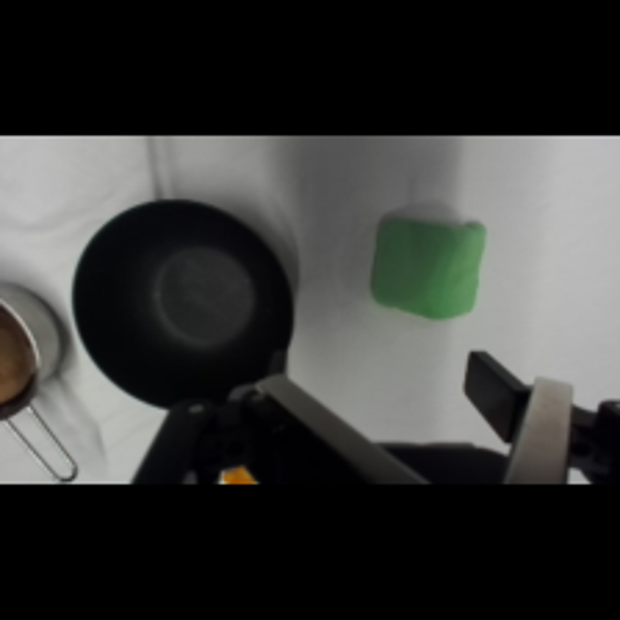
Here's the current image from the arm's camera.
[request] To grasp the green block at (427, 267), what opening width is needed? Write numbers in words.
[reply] Eighty-eight millimetres.
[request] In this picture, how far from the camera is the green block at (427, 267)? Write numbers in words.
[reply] Two hundred eighty millimetres.
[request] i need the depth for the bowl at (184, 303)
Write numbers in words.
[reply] Three hundred twenty-one millimetres.
